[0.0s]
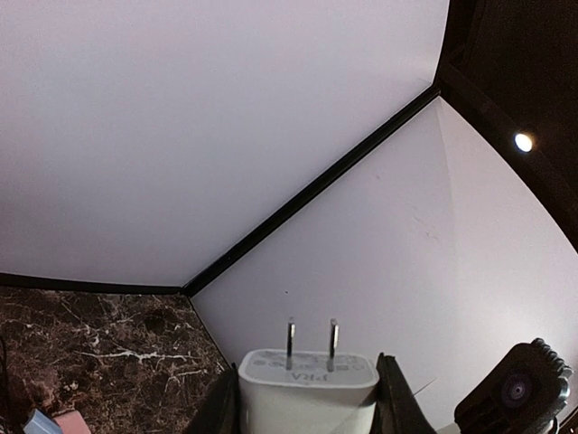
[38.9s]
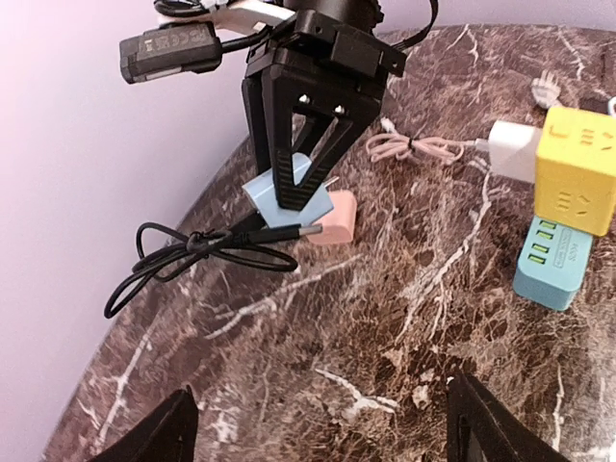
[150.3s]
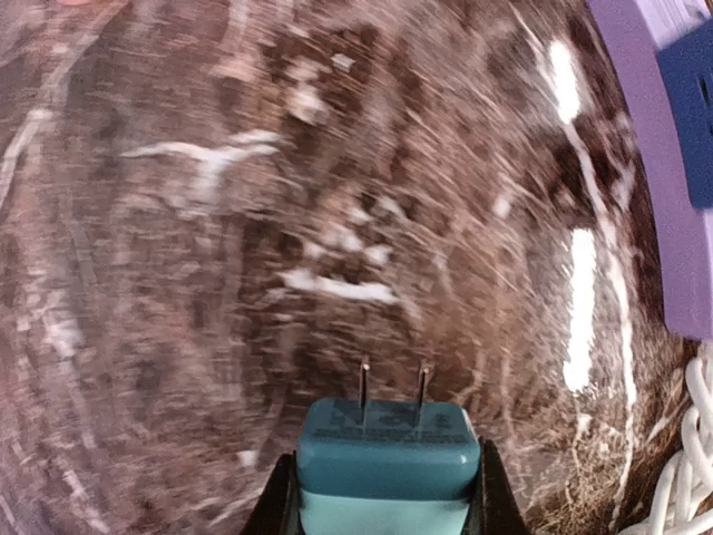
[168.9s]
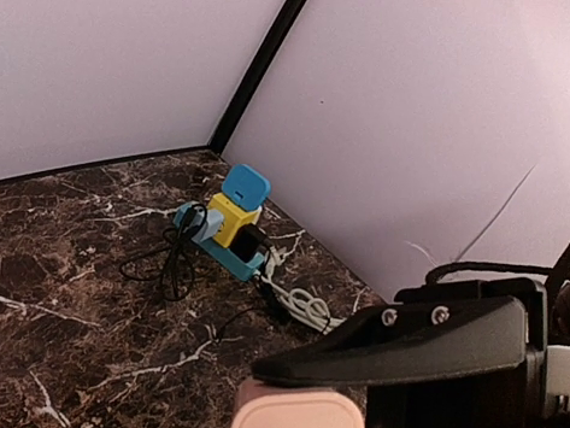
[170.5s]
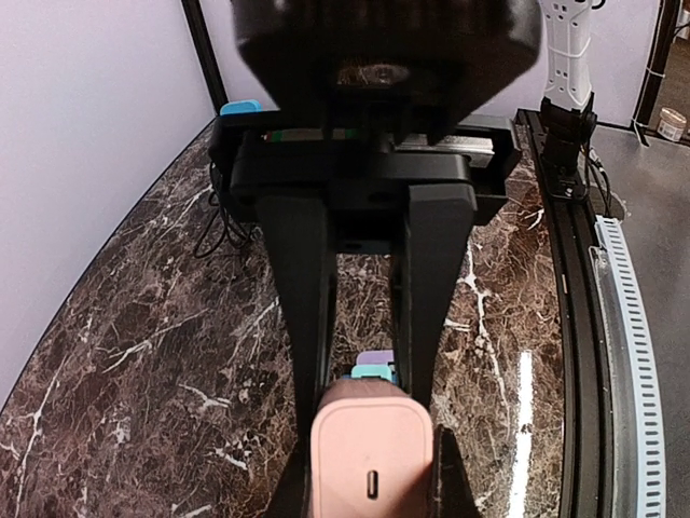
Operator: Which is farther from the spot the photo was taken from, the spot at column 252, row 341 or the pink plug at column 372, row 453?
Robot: The spot at column 252, row 341
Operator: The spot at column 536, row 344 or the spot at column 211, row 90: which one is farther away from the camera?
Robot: The spot at column 211, row 90
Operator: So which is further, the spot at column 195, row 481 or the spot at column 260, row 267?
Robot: The spot at column 260, row 267
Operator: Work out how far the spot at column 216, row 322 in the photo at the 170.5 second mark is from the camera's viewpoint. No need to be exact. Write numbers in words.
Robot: Forty-three centimetres
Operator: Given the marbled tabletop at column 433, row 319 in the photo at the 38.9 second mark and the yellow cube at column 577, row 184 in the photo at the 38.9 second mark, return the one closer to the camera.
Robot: The yellow cube
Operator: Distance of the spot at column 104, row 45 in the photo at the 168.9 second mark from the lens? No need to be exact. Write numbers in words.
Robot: Fifty-six centimetres
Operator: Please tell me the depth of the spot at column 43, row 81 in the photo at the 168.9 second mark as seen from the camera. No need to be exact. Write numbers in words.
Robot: Fifty-one centimetres
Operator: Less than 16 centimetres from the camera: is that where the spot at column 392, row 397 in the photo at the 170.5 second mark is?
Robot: Yes
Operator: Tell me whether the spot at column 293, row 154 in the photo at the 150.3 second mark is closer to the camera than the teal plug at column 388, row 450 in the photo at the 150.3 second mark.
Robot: No
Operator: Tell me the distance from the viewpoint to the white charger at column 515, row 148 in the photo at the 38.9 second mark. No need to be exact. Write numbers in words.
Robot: Twenty centimetres
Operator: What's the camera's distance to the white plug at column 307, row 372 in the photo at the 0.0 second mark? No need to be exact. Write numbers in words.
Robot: Eight centimetres
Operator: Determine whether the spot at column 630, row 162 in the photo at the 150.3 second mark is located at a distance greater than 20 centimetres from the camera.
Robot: No
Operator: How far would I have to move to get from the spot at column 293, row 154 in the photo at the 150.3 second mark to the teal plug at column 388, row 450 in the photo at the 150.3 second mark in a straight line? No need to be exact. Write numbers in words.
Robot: Eleven centimetres
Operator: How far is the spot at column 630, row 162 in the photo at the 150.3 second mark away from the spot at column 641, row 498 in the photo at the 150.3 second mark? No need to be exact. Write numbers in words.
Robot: Sixteen centimetres
